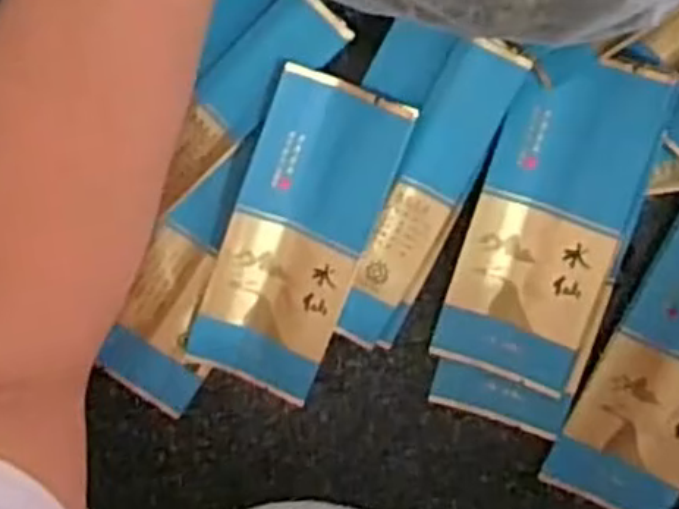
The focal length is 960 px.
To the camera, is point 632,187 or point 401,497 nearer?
point 632,187

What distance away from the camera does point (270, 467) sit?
41.1 cm

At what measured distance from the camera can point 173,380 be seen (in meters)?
0.404

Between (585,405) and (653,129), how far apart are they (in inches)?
4.45

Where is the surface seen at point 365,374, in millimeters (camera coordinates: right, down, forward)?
(11, 50, 401)

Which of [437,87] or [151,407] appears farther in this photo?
[151,407]

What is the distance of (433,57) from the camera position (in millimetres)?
359

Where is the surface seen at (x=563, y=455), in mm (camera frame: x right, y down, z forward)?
(91, 81, 396)

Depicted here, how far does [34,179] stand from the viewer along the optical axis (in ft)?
0.956

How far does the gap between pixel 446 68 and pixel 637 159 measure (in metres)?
0.078

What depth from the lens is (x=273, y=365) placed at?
0.398 metres

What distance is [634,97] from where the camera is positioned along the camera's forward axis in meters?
0.354

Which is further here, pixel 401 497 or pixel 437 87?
pixel 401 497

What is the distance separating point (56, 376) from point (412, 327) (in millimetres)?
144

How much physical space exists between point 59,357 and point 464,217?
0.530ft

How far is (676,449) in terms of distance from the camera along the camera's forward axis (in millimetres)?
393

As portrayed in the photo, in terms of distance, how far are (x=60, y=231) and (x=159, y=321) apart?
4.00 inches

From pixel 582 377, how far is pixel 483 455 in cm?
5.3

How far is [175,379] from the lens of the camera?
1.325 ft

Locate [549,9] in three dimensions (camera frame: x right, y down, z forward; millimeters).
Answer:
(58, -67, 265)

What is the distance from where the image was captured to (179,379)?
1.324 ft
